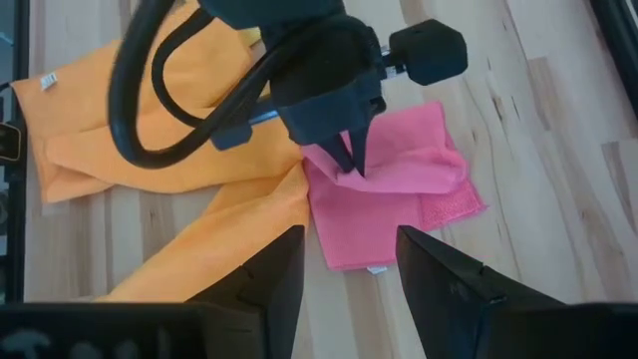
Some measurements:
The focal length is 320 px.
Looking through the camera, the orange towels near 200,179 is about 36.9 cm away.
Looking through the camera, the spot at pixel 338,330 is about 33.9 cm away.
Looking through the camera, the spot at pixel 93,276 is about 36.5 cm away.
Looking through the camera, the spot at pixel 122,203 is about 38.0 cm away.
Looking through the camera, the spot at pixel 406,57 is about 21.1 cm away.
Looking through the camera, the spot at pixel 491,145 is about 36.9 cm away.
